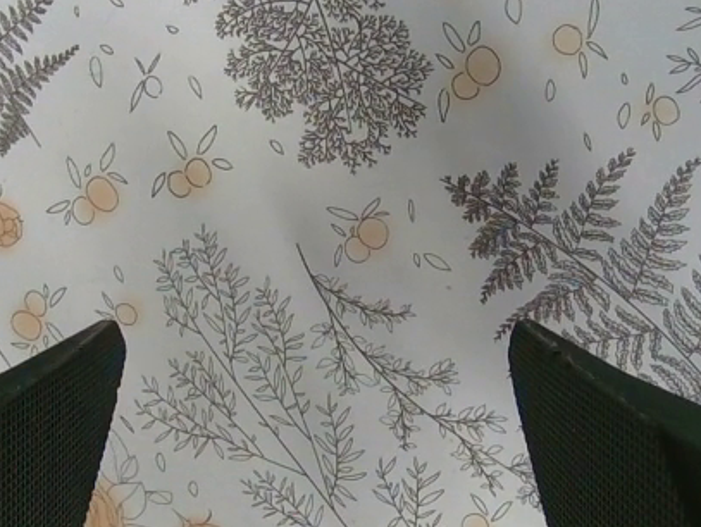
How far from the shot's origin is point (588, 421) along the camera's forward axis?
10.8 centimetres

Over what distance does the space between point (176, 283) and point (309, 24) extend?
0.096 m

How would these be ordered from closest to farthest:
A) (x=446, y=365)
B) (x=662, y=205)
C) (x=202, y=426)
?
(x=662, y=205)
(x=446, y=365)
(x=202, y=426)

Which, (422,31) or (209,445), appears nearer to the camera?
(422,31)

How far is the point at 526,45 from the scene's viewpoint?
19.4 cm

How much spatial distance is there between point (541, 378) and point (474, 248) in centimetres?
8.4

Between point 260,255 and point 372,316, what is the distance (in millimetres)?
42

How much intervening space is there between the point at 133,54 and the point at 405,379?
138 millimetres

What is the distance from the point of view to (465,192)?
0.207 m

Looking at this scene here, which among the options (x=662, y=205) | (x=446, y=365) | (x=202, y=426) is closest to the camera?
(x=662, y=205)

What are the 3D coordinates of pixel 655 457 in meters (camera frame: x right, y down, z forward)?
(0.038, 0.024, 0.087)

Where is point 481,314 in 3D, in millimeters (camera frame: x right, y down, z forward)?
(41, 16, 214)

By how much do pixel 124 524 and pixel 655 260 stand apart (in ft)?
0.691

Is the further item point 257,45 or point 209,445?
point 209,445

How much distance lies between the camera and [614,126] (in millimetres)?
195

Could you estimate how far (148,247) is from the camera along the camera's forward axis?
230mm

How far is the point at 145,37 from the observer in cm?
21.4

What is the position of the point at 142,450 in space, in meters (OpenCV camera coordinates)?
(-0.077, 0.069, 0.249)

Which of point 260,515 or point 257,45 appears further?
point 260,515

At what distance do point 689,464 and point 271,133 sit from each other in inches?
6.38

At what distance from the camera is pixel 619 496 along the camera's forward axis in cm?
9.8

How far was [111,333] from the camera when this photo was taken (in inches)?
5.52

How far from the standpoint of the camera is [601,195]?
0.200 m
